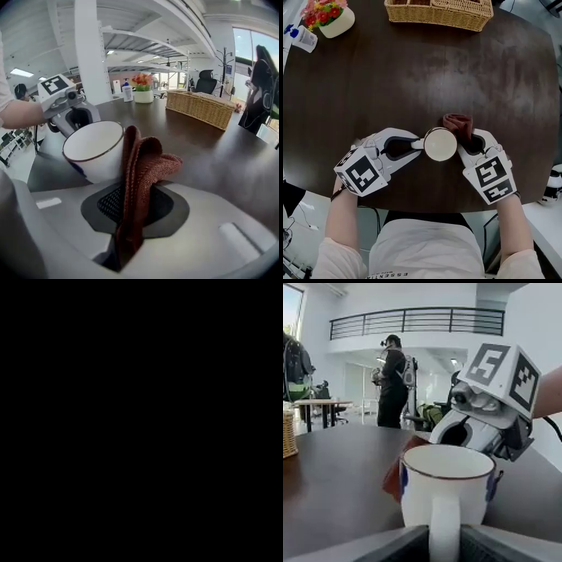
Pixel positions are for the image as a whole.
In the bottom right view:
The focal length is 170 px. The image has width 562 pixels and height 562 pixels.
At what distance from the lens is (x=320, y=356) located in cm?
512.6

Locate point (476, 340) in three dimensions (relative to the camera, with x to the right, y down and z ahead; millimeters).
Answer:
(1476, -2355, 4449)

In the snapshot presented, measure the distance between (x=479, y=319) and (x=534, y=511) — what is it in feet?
17.696

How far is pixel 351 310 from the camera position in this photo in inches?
199.53

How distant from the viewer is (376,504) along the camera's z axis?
21.1 cm

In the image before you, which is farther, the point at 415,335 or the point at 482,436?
the point at 415,335

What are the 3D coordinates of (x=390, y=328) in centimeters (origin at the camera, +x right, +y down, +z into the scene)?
(-98.8, -285.7, 491.1)

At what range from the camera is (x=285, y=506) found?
0.183 m

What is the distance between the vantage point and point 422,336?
15.649ft

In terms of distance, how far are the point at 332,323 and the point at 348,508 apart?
6873mm

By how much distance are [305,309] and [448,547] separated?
259.57 inches

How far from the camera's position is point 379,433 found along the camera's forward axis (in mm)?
642

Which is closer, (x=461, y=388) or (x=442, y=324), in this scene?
(x=461, y=388)

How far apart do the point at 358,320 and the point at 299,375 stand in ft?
16.878

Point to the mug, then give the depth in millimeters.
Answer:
[446, 490], 113 millimeters

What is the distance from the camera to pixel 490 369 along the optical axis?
0.181m

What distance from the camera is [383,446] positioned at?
483mm

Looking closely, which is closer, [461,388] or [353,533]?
[353,533]
